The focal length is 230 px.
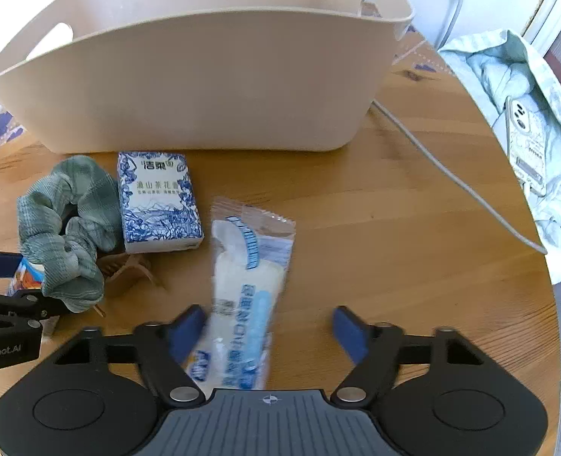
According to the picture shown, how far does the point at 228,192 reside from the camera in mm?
163

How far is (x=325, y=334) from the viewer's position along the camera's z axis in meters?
0.13

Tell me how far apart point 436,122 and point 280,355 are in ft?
0.78

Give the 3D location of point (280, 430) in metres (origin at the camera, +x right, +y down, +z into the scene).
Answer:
(0.001, 0.048, 0.040)

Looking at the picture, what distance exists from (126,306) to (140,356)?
0.331 ft

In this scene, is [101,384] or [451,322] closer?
[101,384]

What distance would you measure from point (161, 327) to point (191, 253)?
0.07m

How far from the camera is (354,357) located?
0.293ft

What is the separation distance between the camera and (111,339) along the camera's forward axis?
0.223 feet

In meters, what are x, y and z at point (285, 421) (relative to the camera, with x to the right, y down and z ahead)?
(0.002, 0.048, 0.043)

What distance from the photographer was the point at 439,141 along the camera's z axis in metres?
0.17

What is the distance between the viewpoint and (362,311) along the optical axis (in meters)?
0.14

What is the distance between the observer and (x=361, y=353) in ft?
0.27

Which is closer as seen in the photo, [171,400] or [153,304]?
[171,400]

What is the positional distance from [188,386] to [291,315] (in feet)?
0.30

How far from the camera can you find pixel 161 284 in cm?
14.4

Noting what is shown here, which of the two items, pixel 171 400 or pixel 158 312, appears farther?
pixel 158 312
